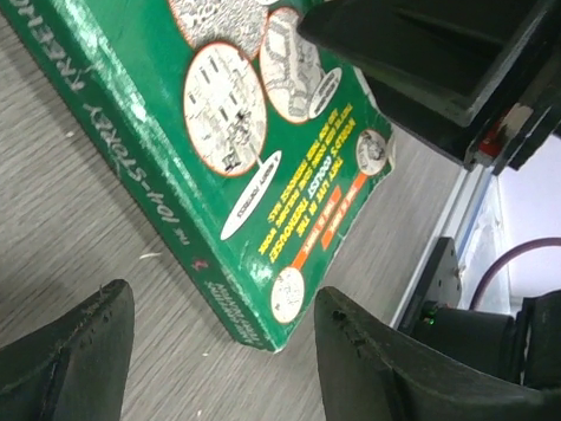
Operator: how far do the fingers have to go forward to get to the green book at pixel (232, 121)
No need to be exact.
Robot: About 0.06 metres.
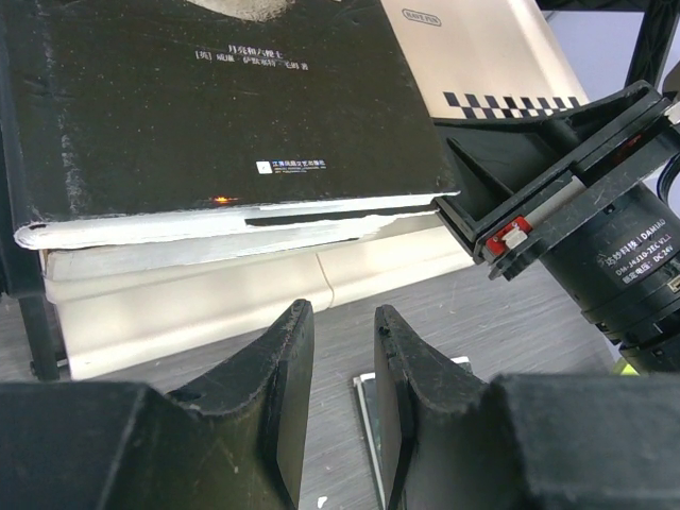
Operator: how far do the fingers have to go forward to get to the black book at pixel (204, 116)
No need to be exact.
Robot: About 0.04 metres.
